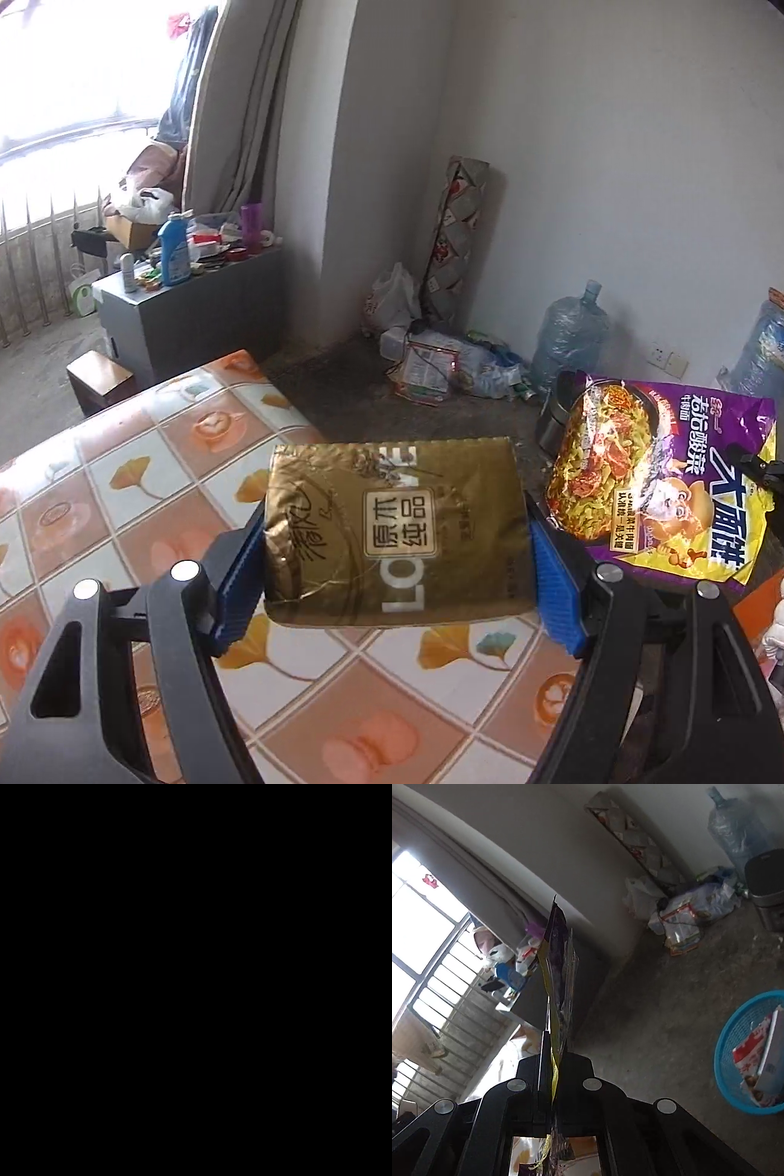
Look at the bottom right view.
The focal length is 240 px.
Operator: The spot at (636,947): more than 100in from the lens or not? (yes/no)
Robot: no
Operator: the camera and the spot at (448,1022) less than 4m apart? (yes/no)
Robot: yes
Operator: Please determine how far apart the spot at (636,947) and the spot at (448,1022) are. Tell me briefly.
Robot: The spot at (448,1022) lies at a distance from the spot at (636,947) of about 2041mm.
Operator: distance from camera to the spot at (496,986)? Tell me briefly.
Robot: The camera is separated from the spot at (496,986) by 1927mm.
